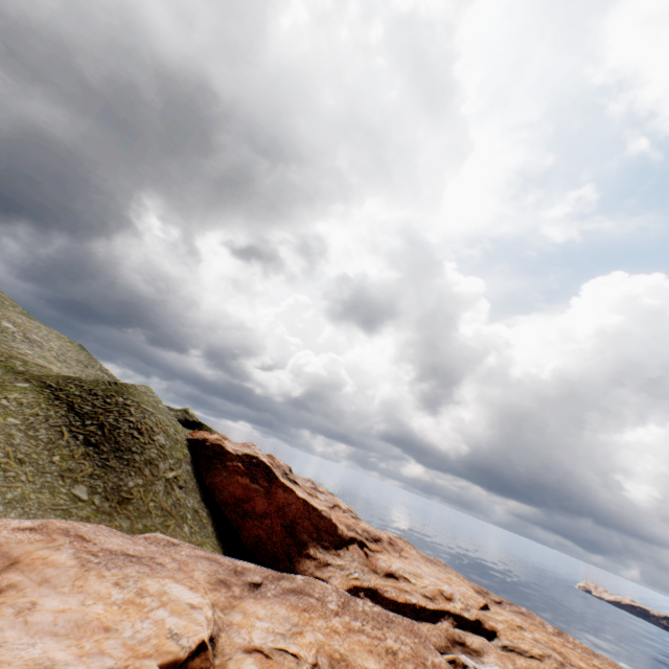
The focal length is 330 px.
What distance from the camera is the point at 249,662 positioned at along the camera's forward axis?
1828 cm

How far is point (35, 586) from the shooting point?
16.5 metres

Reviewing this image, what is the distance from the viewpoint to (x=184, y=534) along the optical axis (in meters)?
30.4

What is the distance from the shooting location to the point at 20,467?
974 inches

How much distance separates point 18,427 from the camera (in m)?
28.3

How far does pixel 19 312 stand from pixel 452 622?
9559cm

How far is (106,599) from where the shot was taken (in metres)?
17.4

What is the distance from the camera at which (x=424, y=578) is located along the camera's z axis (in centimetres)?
4544

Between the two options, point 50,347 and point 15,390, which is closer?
point 15,390

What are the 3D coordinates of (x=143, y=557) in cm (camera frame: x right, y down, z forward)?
(-1261, 1475, 2211)

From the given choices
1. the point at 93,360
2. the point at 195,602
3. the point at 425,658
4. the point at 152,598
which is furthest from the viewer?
the point at 93,360

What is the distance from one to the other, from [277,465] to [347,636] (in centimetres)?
3734

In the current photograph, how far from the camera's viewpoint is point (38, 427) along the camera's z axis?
2966 cm

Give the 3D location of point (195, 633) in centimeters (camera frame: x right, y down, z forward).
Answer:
(-708, 1530, 1709)

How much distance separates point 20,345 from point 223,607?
50.7 metres

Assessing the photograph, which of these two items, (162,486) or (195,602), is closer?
(195,602)

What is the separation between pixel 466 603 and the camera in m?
39.2

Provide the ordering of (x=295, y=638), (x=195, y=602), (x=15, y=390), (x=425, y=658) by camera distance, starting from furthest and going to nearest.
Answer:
1. (x=15, y=390)
2. (x=425, y=658)
3. (x=295, y=638)
4. (x=195, y=602)

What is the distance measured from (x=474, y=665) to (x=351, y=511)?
40453 mm

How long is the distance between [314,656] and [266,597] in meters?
5.41

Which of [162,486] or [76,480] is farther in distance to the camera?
[162,486]

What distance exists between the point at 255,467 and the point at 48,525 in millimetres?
24212

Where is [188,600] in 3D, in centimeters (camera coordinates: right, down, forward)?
(-868, 1583, 1991)
